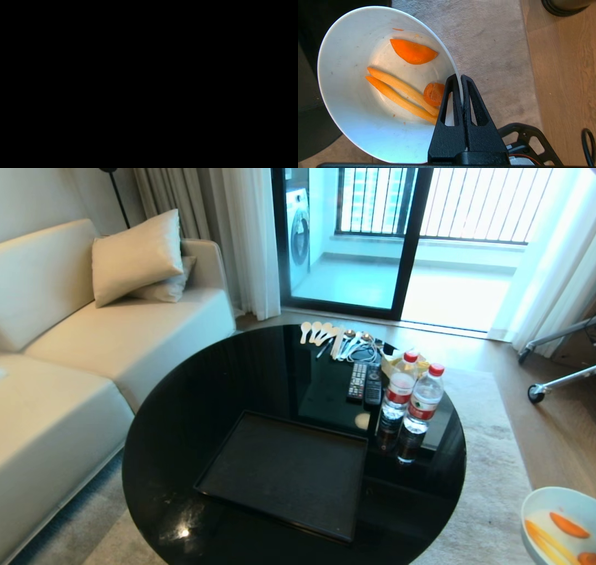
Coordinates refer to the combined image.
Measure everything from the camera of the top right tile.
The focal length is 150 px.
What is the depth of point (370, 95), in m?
0.158
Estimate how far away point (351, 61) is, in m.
0.138
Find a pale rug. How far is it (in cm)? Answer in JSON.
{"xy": [488, 42], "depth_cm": 71.9}
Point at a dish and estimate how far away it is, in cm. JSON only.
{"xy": [356, 70], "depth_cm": 14.4}
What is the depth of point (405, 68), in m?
0.153
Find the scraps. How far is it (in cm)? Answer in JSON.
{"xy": [411, 53], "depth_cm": 13.9}
